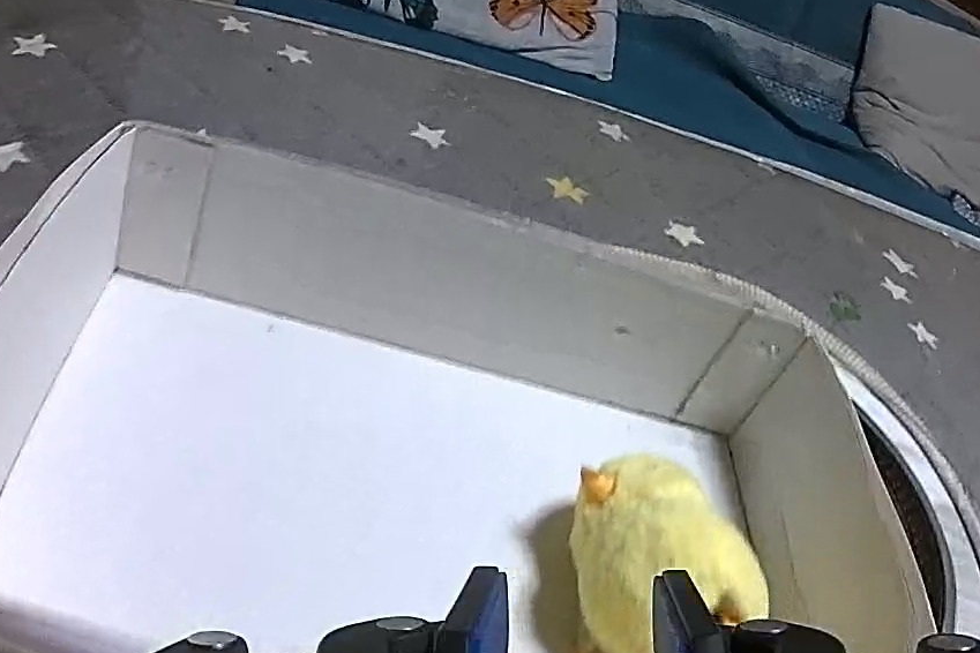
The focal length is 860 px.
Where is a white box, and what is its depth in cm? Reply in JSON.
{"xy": [263, 396], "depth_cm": 29.0}
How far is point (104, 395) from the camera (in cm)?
25.9
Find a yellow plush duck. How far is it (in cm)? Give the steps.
Location: (642, 510)
Opposite edges: (583, 619), (713, 509)
Size in pixels = √((713 − 583)² + (619 − 509)²) = 170 px
Physical size ≈ 5.2 cm
Depth = focal length × physical size / size in pixels = 860 × 5.2 / 170 = 26.3 cm
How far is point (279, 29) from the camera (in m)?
0.505
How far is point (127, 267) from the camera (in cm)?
29.4
